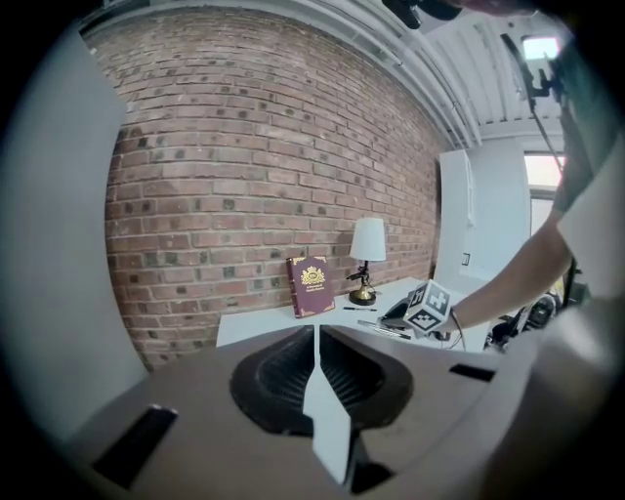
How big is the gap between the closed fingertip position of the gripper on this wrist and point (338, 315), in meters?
0.48

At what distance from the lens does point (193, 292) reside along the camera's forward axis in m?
0.43

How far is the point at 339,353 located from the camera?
7.9 centimetres

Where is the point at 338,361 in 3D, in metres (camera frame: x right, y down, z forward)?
(0.015, 0.070, 0.079)

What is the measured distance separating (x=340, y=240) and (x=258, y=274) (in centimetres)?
39.3

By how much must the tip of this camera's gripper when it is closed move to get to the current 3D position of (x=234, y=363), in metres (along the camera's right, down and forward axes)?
(-0.043, -0.002, -0.058)

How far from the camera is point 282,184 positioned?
52.3cm

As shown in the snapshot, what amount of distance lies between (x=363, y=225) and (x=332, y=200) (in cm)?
17.6

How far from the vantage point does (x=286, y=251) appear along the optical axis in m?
0.57

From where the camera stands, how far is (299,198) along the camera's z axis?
1.840 feet

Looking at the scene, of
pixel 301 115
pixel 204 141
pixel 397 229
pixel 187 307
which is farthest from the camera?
pixel 397 229

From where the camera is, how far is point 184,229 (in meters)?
0.39

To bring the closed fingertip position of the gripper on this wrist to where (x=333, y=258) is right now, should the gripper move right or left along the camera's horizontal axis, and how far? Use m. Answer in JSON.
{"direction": "right", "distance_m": 0.082}

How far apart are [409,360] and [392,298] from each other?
75.2 centimetres

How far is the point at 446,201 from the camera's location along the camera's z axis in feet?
3.48

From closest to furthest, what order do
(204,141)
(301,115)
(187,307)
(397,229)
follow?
(204,141) < (187,307) < (301,115) < (397,229)

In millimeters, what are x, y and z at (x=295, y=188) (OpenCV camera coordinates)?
(-73, -240, 547)

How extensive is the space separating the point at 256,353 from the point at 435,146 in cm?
203.5

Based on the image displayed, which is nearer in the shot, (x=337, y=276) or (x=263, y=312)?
(x=263, y=312)

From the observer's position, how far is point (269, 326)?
455mm

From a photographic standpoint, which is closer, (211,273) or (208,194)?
(208,194)

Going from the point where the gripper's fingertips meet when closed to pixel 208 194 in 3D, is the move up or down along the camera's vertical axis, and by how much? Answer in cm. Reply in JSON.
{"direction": "up", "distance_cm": 23.8}

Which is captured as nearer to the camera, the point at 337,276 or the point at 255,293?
the point at 255,293

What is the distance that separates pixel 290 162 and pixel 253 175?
154mm

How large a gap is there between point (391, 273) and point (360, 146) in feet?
2.64

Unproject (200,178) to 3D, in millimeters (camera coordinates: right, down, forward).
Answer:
(-376, -239, 388)

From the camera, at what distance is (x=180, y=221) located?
14.94 inches
